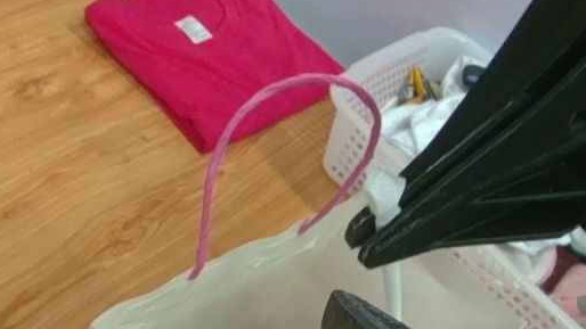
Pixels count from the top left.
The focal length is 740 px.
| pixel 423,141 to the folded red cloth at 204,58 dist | 248 millimetres |
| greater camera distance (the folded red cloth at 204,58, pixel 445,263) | the folded red cloth at 204,58 |
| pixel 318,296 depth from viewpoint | 508 millimetres |
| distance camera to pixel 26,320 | 564 millimetres |
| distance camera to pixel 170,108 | 778 millimetres |
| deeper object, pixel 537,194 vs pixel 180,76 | pixel 180,76 |
